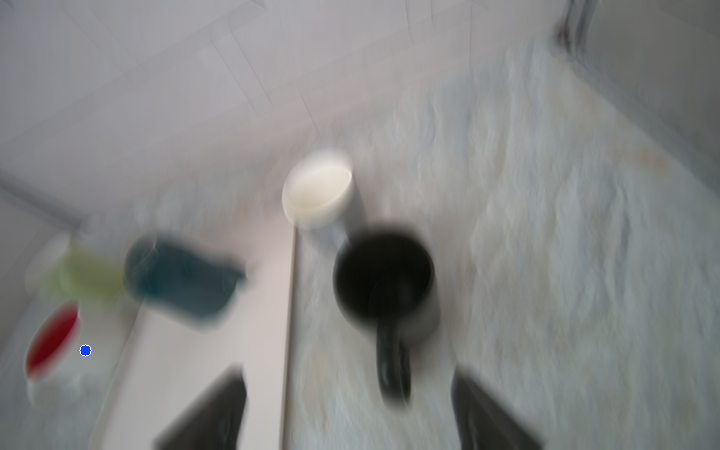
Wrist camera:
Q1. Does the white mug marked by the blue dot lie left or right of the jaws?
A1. left

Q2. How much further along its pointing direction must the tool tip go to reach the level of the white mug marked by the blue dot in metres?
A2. 0.177

